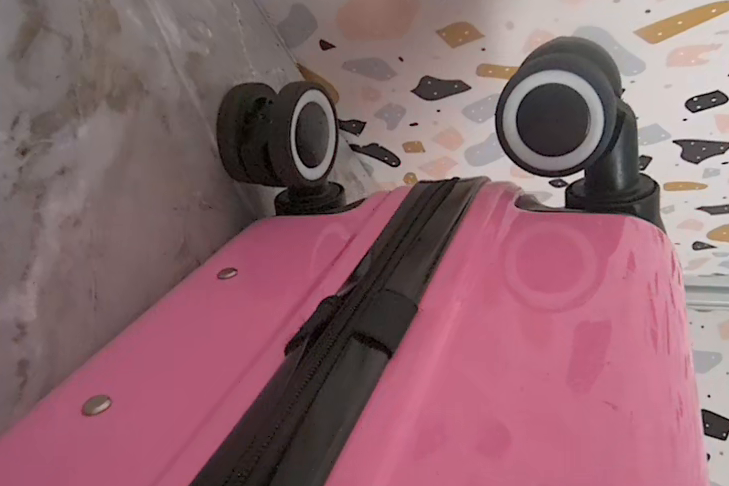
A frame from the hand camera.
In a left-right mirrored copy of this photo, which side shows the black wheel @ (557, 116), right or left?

left

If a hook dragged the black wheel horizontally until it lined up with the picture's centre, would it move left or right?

left

